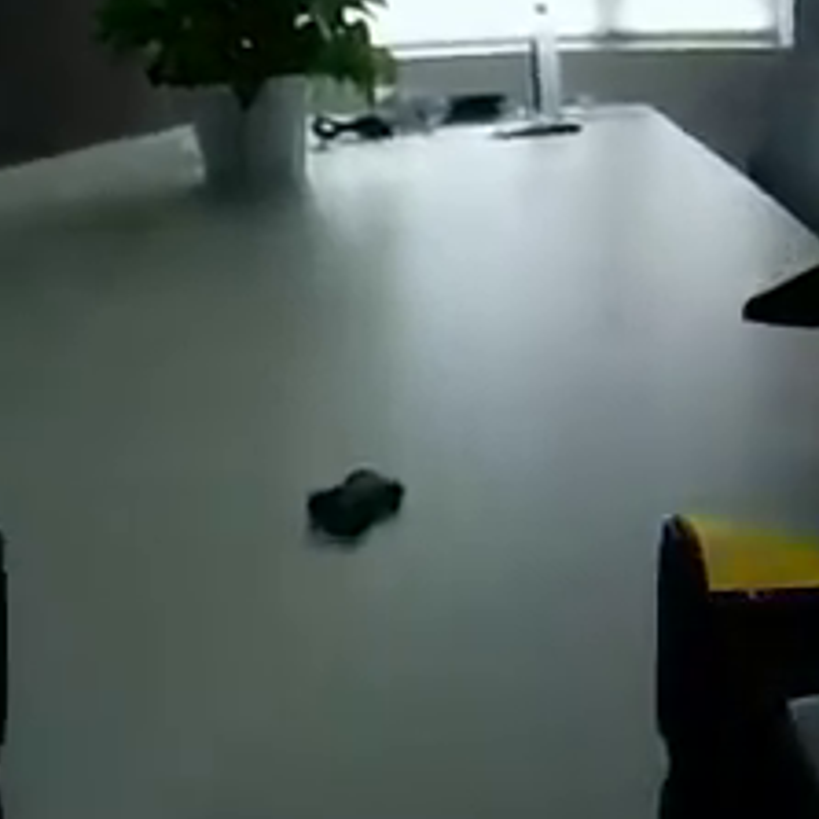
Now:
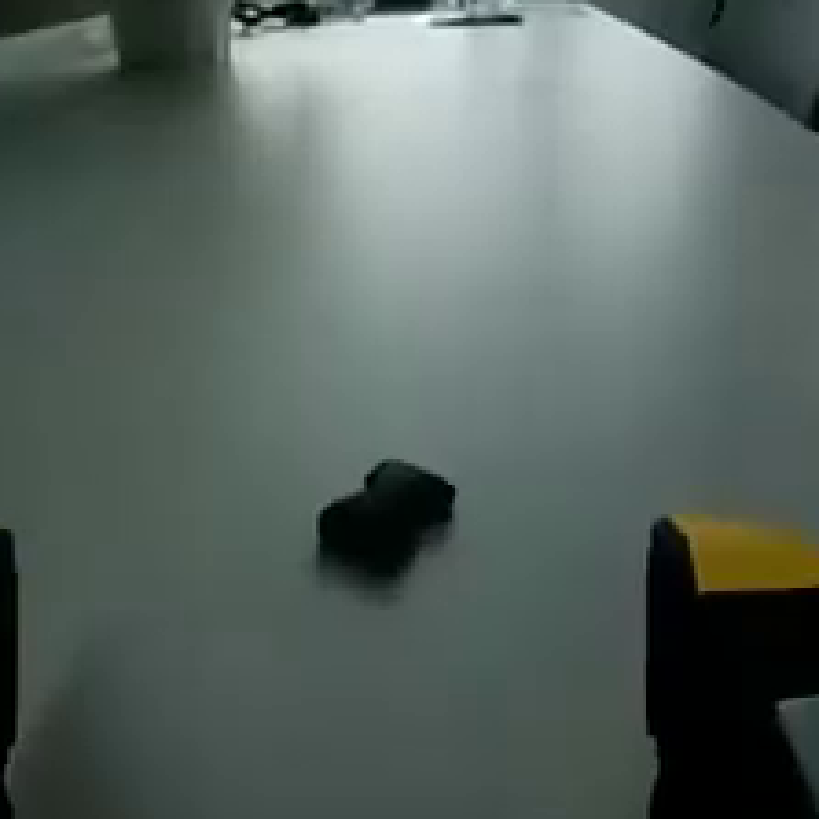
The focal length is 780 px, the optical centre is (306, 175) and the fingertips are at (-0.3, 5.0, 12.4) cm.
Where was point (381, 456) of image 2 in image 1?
[360, 467]
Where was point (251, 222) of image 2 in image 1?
[321, 310]
